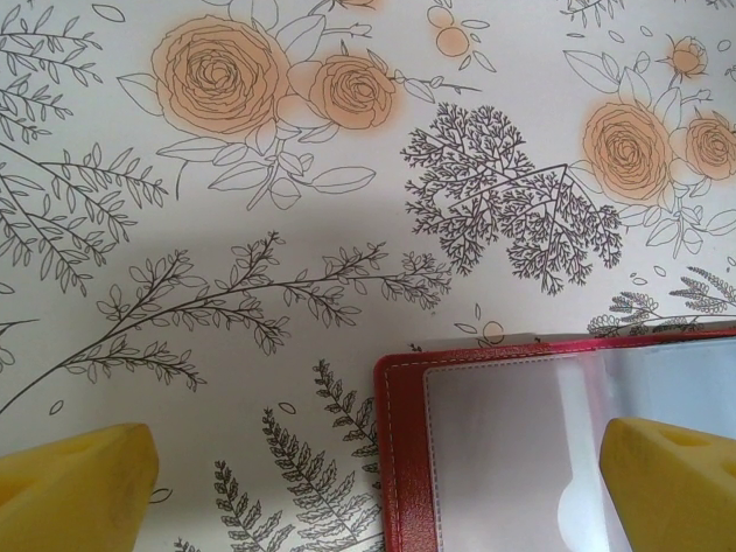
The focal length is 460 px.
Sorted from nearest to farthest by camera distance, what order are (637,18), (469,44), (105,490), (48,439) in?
(105,490) → (48,439) → (469,44) → (637,18)

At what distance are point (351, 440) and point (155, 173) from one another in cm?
9.5

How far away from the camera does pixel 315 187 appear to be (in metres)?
0.140

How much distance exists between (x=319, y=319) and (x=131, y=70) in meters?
0.092

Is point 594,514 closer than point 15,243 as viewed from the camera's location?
No

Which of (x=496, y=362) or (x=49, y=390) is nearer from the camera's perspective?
(x=49, y=390)

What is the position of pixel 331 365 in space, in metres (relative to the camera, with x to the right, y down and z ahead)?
(-0.011, 0.026, 0.133)

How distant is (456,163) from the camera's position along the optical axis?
152mm

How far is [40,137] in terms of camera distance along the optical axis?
124 mm

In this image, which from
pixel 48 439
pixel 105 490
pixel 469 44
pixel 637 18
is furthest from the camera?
pixel 637 18

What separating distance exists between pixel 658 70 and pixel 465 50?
84 millimetres

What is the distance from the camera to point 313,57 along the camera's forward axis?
0.146 m

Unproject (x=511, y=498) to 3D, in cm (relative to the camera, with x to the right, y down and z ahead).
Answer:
(4.4, 6.8, 13.8)

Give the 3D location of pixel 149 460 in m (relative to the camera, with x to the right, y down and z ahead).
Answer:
(-0.045, 0.038, 0.093)

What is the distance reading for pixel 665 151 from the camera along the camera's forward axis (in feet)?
0.570

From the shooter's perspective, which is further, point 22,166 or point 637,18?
point 637,18

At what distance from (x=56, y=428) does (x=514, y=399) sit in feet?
0.423

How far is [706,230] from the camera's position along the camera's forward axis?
0.565 ft

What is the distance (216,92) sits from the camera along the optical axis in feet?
0.450

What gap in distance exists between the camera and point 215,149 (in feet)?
0.442

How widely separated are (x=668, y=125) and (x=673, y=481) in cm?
15.5

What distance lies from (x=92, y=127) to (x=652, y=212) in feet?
0.622

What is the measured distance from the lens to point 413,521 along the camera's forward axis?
0.427 ft
